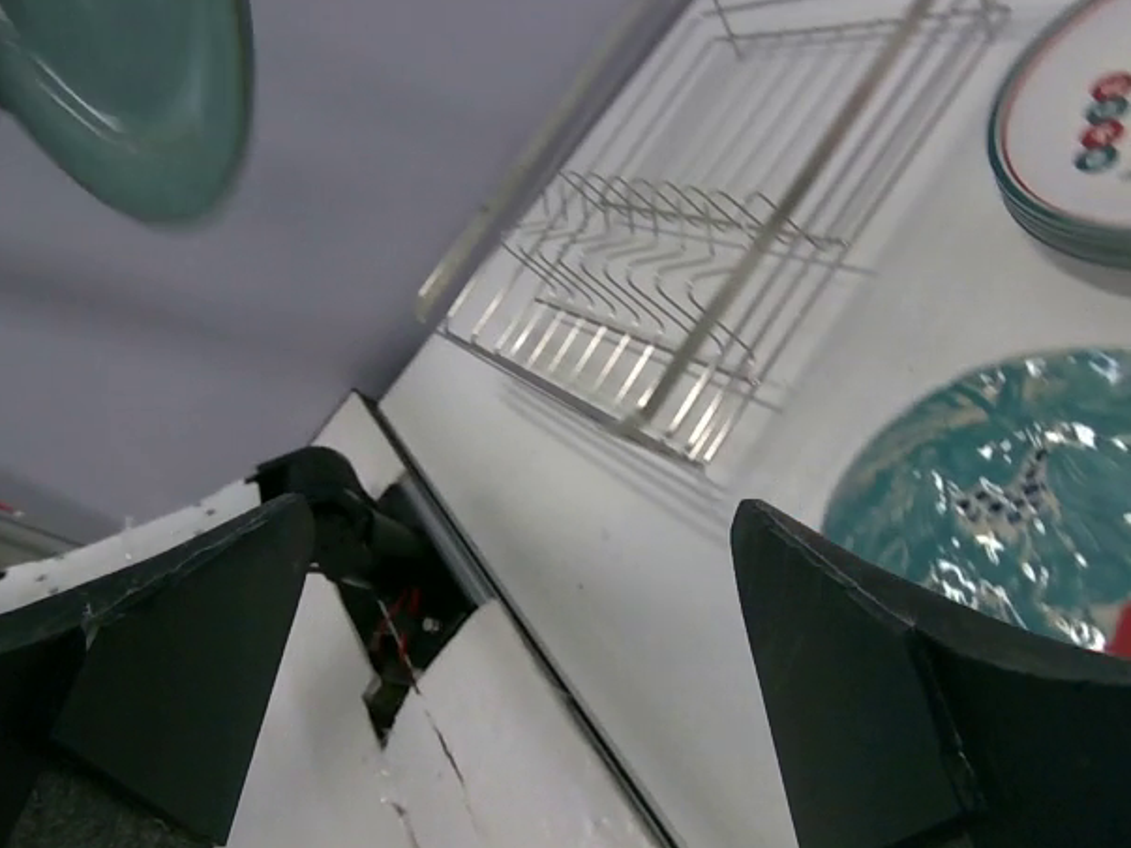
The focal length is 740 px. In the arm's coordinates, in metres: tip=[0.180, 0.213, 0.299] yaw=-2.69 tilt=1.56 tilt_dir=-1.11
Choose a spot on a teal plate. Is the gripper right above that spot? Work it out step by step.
Teal plate: pixel (991, 498)
Spot straight below the gripper: (954, 780)
Offset right in the image ~ 0.059 m
Offset up in the image ~ 0.108 m
Image right, in the arm's axes = (cos(yaw), sin(yaw)) = (cos(-2.69), sin(-2.69)) = (-0.900, -0.436)
Image up, in the arm's axes = (-sin(yaw), cos(yaw)) = (0.436, -0.900)
Move = offset right * image right + offset up * image up = 0.059 * (-0.900, -0.436) + 0.108 * (0.436, -0.900) = (-0.006, -0.123) m
Goal = tip + move = (0.180, 0.213) + (-0.006, -0.123) = (0.174, 0.090) m
Length of the move = sqrt((-0.006)**2 + (-0.123)**2) = 0.123 m
Lined up (within 0.02 m)? 0.123 >= 0.02, so no
